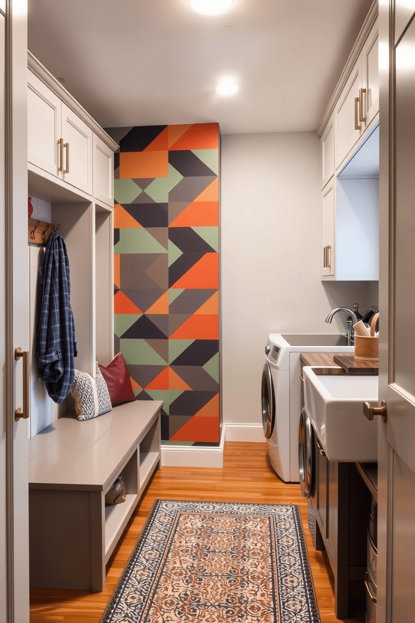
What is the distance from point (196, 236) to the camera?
3.50 metres

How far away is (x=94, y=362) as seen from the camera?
124 inches

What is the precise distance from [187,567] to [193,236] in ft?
7.09

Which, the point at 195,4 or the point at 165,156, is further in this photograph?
the point at 165,156

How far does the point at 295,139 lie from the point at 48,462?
3.01 m

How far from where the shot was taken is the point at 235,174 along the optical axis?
3.92 meters

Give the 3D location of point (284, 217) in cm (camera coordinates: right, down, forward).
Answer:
(63, -76, 390)

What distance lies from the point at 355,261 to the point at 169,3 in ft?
6.26

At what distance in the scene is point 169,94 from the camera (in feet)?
9.90

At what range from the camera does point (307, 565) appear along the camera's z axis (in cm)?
223

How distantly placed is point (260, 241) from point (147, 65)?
1686mm

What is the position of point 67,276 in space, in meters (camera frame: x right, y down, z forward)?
(-0.84, -0.21, 2.87)

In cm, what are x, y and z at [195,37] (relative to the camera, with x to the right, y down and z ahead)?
(-6, -134, 235)

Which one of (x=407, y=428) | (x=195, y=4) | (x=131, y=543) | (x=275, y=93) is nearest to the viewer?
(x=407, y=428)

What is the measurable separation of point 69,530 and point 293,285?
254 centimetres

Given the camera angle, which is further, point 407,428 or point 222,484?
point 222,484

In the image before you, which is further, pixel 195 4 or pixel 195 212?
pixel 195 212

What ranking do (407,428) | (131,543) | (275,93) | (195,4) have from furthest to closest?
(275,93)
(131,543)
(195,4)
(407,428)

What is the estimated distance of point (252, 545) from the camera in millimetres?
2414

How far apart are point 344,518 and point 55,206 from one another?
8.04 feet

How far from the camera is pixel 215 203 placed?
3.49m

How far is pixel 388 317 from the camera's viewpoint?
46.9 inches
